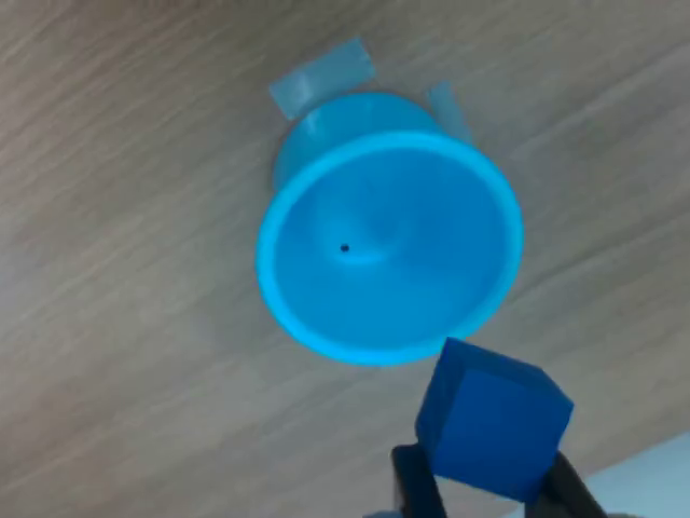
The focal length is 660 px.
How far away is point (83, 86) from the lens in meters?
0.271

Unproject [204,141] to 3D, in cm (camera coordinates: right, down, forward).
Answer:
(-6.1, -5.2, 28.9)

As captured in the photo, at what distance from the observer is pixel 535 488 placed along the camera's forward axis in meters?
0.146

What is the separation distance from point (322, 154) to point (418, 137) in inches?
1.29

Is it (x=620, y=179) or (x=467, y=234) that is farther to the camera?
(x=620, y=179)

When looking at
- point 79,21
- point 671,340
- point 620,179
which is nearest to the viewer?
point 79,21

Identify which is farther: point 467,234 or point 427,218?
point 427,218

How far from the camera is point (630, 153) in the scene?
31.7 cm

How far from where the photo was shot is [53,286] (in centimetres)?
31.6

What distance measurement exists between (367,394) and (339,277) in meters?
0.099

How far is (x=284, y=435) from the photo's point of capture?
1.263 ft

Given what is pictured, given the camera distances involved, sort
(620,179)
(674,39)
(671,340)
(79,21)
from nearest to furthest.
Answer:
(79,21), (674,39), (620,179), (671,340)

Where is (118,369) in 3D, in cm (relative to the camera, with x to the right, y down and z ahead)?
(-11.8, 5.7, 34.6)

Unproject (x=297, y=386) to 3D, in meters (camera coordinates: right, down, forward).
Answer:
(-0.026, 0.070, 0.367)

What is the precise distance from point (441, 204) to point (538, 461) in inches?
6.35

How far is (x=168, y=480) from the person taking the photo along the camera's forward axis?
1.287 feet

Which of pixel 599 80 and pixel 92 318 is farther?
pixel 92 318

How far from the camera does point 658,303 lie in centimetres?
36.7

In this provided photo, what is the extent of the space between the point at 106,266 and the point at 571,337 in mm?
251

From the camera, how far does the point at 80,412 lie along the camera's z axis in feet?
1.175

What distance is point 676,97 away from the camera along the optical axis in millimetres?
305

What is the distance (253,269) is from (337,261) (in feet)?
0.140

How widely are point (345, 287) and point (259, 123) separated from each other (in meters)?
0.083
